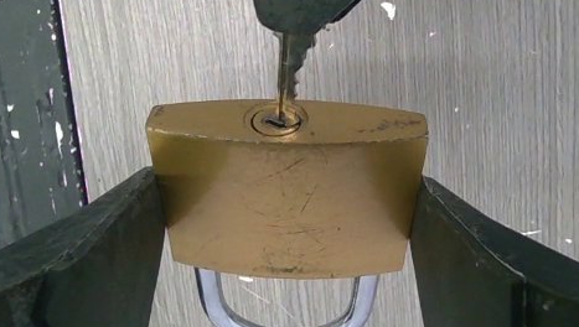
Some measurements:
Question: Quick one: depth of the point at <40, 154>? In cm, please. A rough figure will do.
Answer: about 34 cm

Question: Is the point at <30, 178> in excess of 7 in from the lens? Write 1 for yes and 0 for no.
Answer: 1

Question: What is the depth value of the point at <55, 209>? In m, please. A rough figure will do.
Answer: about 0.35 m

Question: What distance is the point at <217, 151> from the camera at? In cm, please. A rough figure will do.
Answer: about 13 cm

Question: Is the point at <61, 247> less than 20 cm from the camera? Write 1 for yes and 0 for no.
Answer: 1

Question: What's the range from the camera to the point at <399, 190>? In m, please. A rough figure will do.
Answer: about 0.13 m

